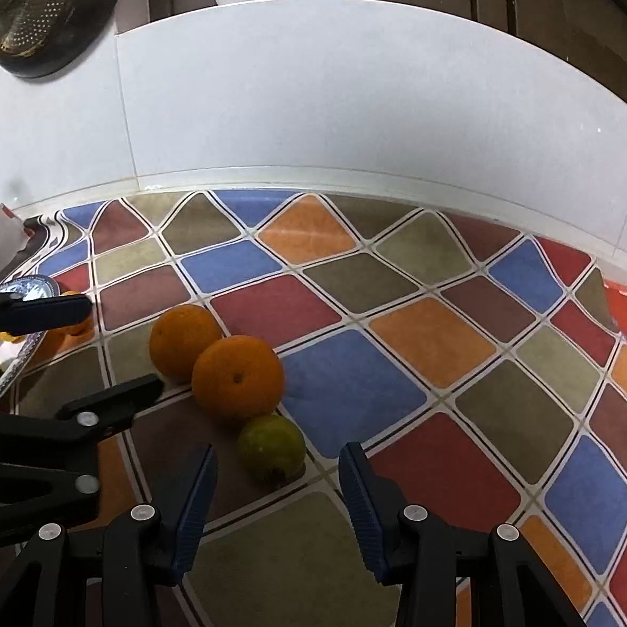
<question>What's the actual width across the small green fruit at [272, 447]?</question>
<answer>My estimate is 3 cm.</answer>
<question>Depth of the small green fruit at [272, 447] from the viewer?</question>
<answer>That's 13 cm.</answer>
